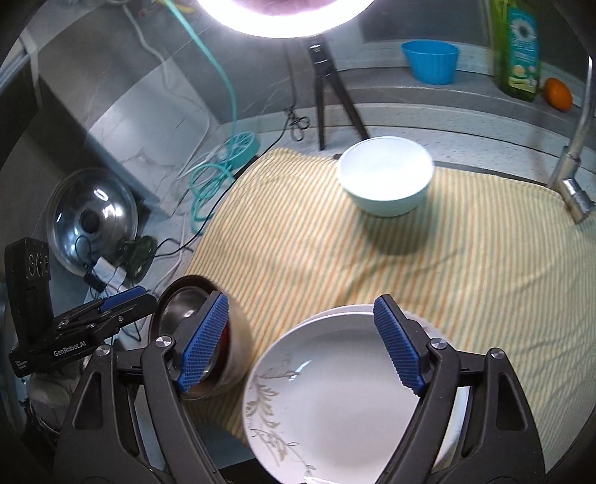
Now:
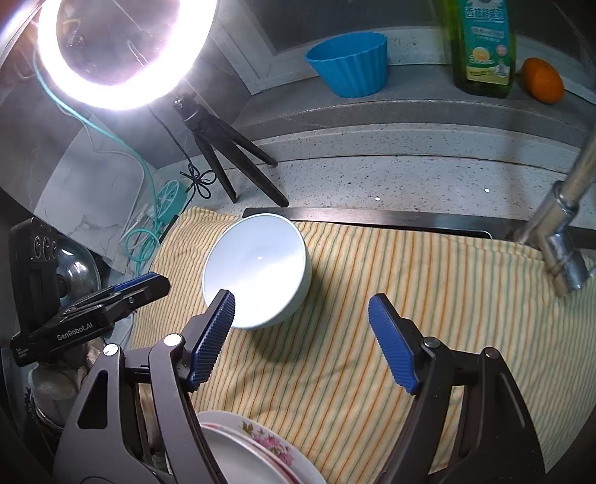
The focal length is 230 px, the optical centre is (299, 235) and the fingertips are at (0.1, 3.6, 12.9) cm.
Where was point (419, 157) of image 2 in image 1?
[474, 136]
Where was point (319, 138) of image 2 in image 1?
[403, 109]
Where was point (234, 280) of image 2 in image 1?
[363, 180]
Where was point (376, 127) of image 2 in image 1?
[446, 108]
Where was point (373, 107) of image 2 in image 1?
[446, 93]
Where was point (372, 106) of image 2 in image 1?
[445, 92]
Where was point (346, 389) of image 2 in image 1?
[459, 271]
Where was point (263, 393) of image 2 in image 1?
[384, 286]
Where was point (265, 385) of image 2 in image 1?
[386, 277]
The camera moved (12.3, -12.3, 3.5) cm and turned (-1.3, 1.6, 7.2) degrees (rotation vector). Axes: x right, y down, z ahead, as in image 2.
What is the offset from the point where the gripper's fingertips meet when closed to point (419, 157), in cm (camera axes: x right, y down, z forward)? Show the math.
Same point in image 1: (474, 136)
Lens distortion: too large to triangulate
Depth by eye ≈ 27.6 cm
Right of the camera ≈ 16.8 cm
Down from the camera ≈ -10.9 cm
From the fingertips = (right, down, depth) - fingertips = (16.8, -10.9, 27.6) - (0.1, 3.6, 12.9) = (16.7, -14.5, 14.7) cm
Between the fingers? no
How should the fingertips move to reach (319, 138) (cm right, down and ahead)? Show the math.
Same point in image 1: (403, 109)
Lens distortion: too large to triangulate
Depth by eye ≈ 31.1 cm
Right of the camera ≈ 2.9 cm
Down from the camera ≈ -14.1 cm
From the fingertips = (right, down, depth) - fingertips = (2.9, -14.1, 31.1) - (0.1, 3.6, 12.9) = (2.8, -17.7, 18.2) cm
Between the fingers? no
